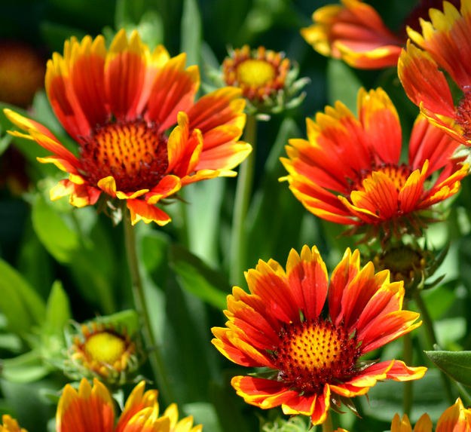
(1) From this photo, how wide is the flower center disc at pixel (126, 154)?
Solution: 2.5 cm
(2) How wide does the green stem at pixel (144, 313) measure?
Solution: 0.3 cm
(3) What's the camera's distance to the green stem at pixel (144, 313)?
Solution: 25.9 cm
